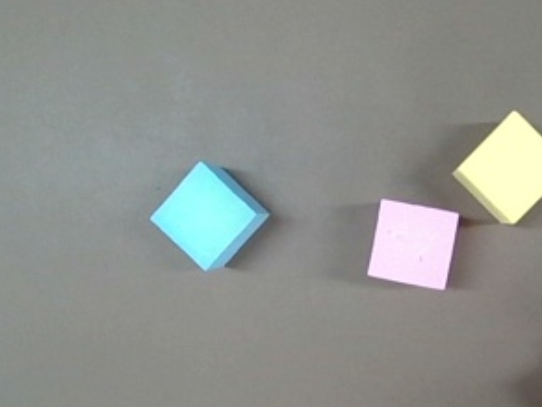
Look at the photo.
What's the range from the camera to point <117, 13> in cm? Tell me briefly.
The depth at point <117, 13> is 64.9 cm.

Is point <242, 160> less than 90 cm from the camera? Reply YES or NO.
YES

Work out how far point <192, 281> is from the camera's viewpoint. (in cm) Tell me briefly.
The depth of point <192, 281> is 63.5 cm.

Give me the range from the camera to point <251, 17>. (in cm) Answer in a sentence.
Relative to the camera, point <251, 17> sits at a depth of 62.9 cm.

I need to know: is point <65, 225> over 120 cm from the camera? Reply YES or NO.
NO

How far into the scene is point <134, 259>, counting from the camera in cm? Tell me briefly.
The depth of point <134, 259> is 64.4 cm.

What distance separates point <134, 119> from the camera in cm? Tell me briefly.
The range from the camera to point <134, 119> is 64.5 cm.

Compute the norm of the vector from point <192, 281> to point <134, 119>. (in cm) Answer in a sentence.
Measured in 3D, the distance from point <192, 281> to point <134, 119> is 14.4 cm.

